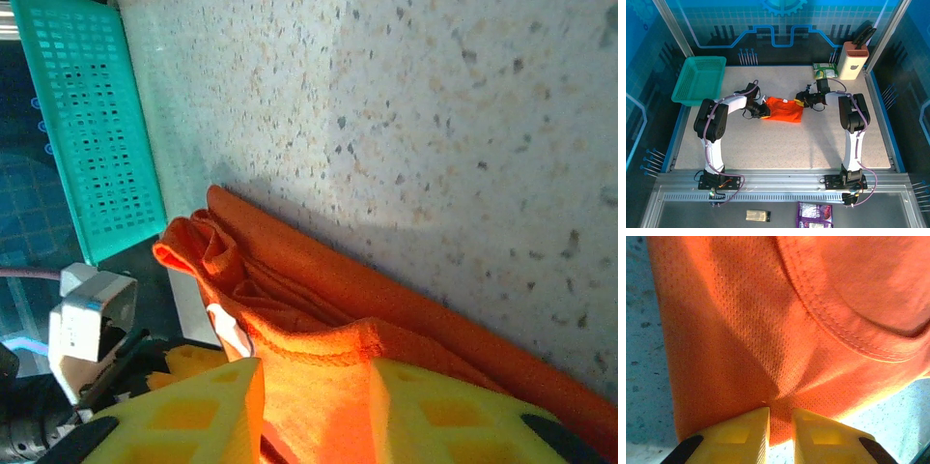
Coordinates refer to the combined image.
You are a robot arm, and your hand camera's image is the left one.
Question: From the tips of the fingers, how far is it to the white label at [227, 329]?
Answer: 67mm

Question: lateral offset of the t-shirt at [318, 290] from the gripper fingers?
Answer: right: 1mm

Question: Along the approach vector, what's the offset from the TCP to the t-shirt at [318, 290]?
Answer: 44mm

